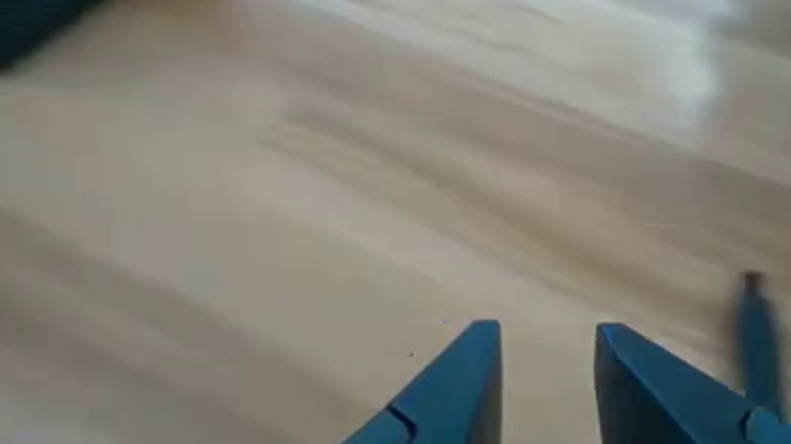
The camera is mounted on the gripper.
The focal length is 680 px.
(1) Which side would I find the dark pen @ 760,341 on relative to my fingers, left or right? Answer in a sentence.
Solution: In the photo, the dark pen @ 760,341 is found to the right of the gripper.
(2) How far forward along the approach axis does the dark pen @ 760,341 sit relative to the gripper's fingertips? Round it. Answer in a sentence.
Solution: Moving straight along its axis, the tool tip reaches the level of the dark pen @ 760,341 after 6 cm.
